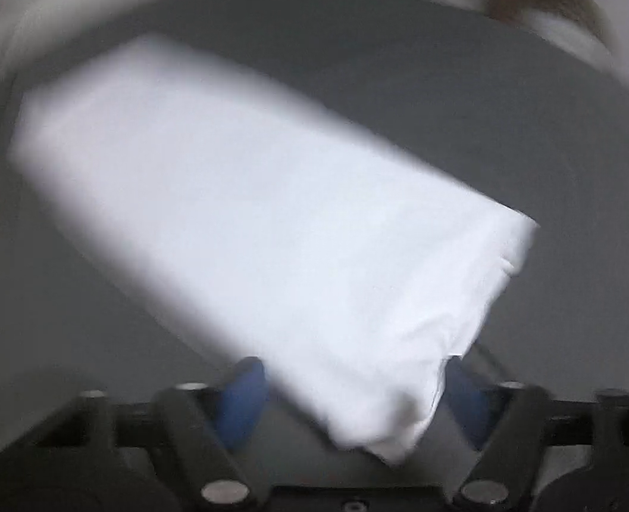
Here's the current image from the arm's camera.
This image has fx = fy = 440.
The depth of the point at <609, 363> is 0.235 m.
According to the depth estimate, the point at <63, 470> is 0.059 m from the camera.
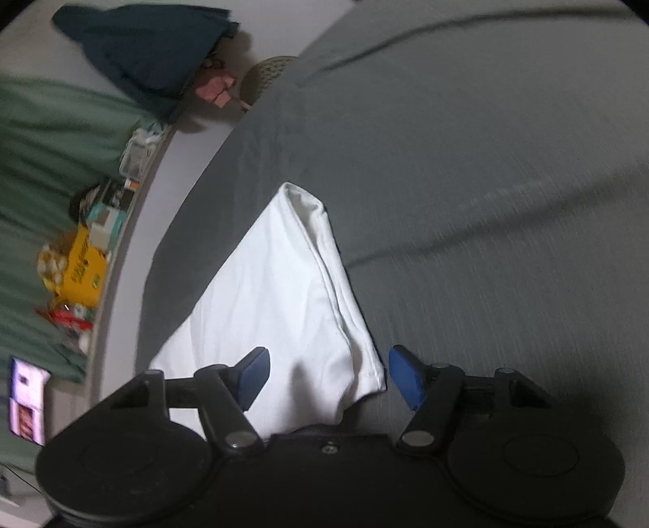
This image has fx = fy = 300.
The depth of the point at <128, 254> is 0.817 m.
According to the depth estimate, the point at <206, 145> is 1.301 m from the camera.
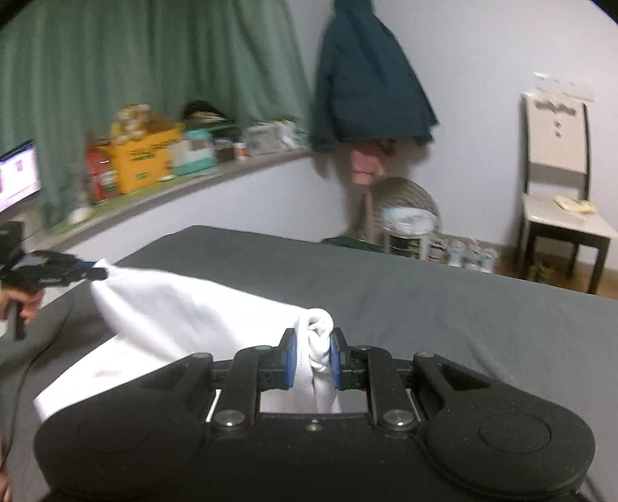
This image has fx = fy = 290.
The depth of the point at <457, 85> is 1.132 m.
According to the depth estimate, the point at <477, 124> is 1.182 m from the camera.
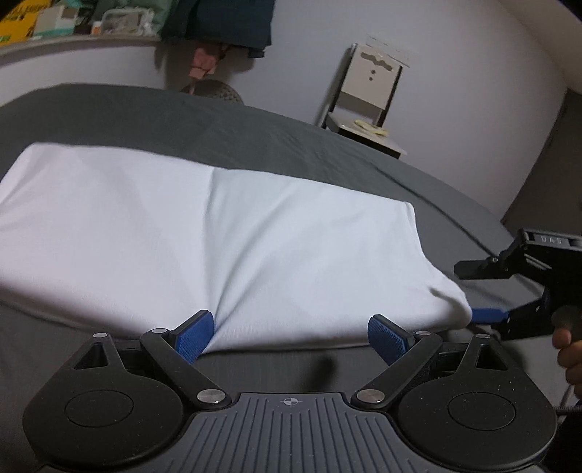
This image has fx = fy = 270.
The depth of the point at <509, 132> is 1.538 m.
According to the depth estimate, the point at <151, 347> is 0.082 m from the camera.
